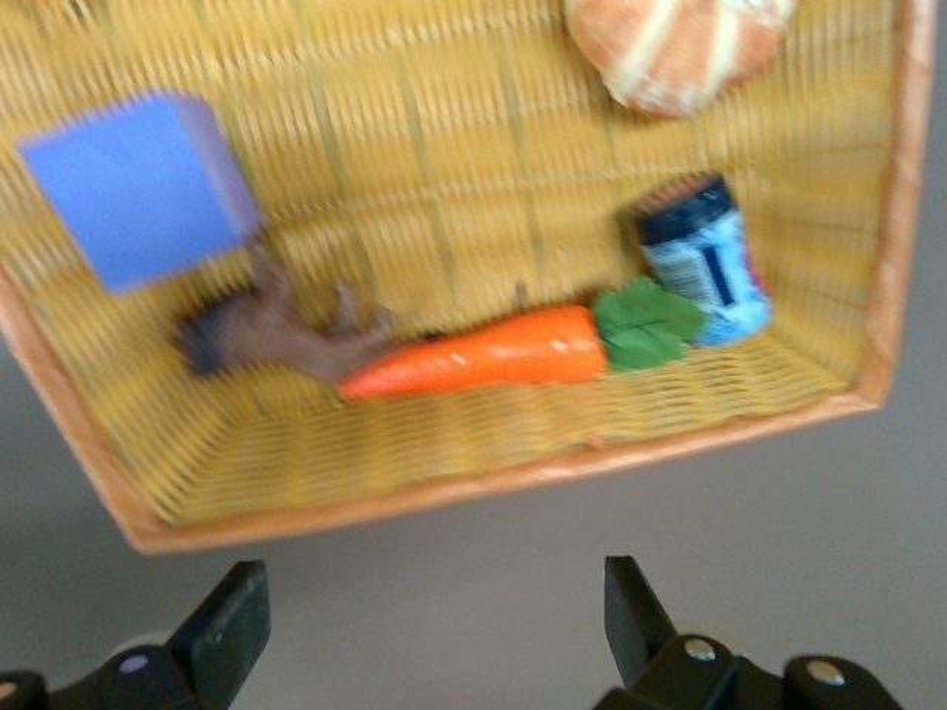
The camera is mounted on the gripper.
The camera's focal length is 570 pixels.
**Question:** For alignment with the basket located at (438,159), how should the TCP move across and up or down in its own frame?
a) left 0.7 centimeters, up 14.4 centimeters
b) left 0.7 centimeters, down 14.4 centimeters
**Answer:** a)

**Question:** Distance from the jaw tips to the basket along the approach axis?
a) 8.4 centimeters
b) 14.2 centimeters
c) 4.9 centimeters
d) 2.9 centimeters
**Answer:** b)

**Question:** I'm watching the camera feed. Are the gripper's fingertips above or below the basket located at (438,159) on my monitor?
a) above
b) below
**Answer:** b)

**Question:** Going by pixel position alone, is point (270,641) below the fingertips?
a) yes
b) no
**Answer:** a)

